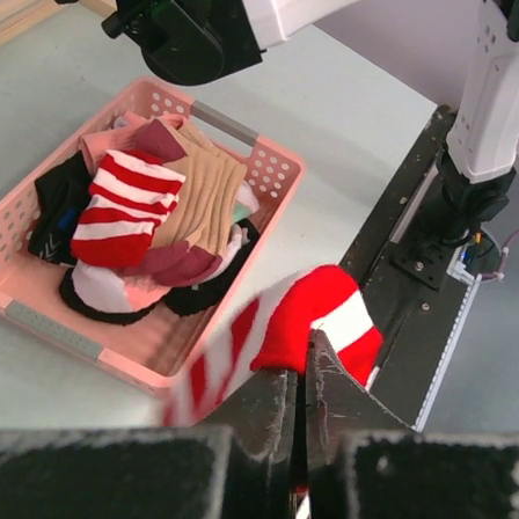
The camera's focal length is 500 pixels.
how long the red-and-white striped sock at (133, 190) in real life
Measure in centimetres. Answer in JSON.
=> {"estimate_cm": 11.5}
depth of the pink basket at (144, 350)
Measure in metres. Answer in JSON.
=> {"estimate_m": 0.474}
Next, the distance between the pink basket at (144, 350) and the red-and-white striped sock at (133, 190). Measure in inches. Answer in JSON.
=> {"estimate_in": 6.0}
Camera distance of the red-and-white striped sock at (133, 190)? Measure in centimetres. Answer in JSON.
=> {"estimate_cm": 46.4}
